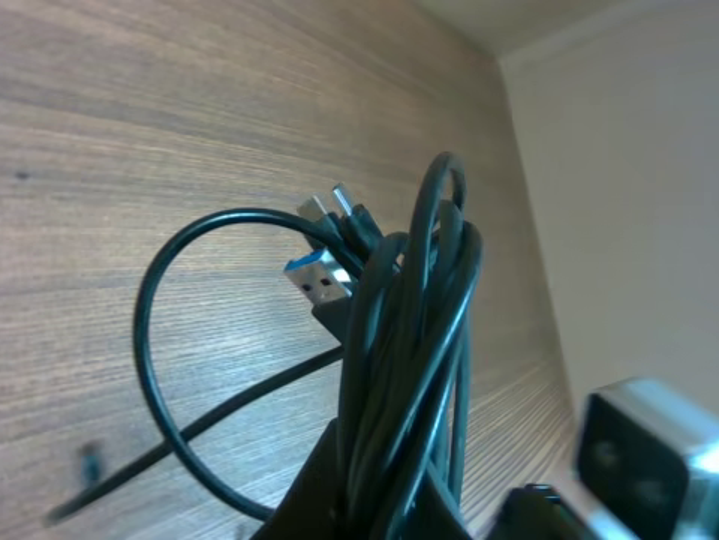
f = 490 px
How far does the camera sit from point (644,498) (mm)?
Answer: About 152 mm.
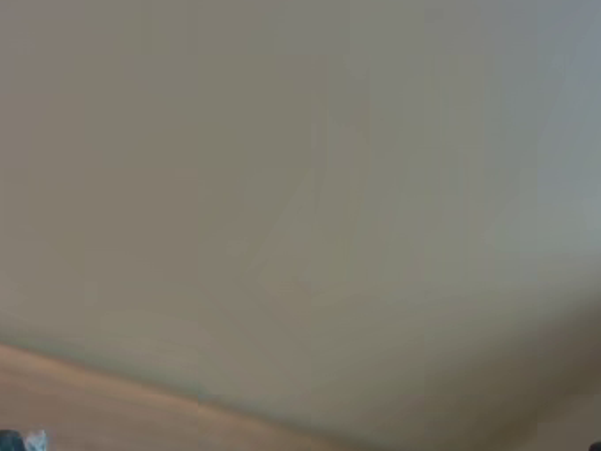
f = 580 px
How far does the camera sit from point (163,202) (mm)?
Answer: About 497 mm.
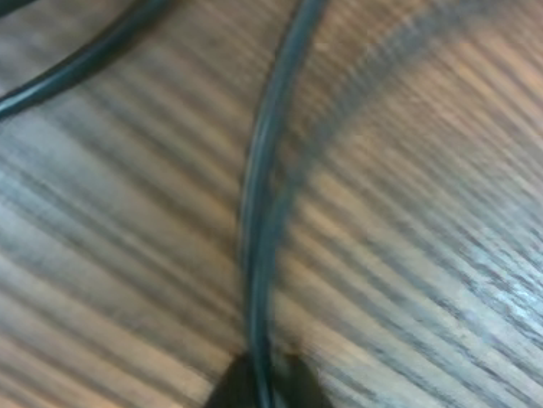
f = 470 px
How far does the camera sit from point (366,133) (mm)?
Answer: About 81 mm.
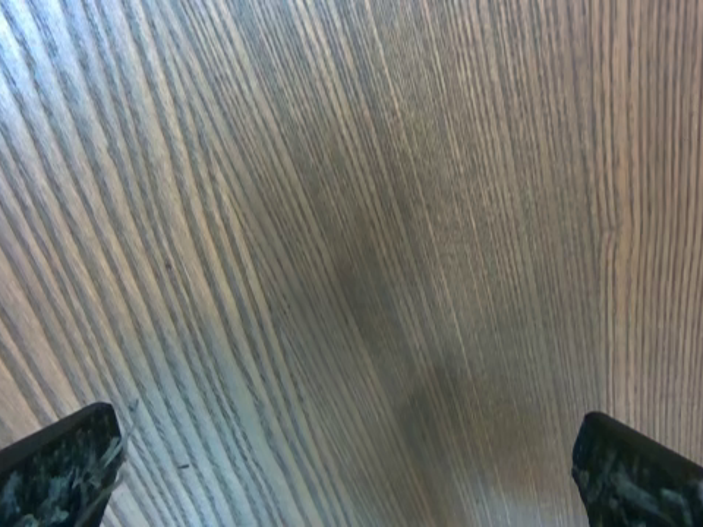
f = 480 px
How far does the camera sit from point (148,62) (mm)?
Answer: About 135 mm.
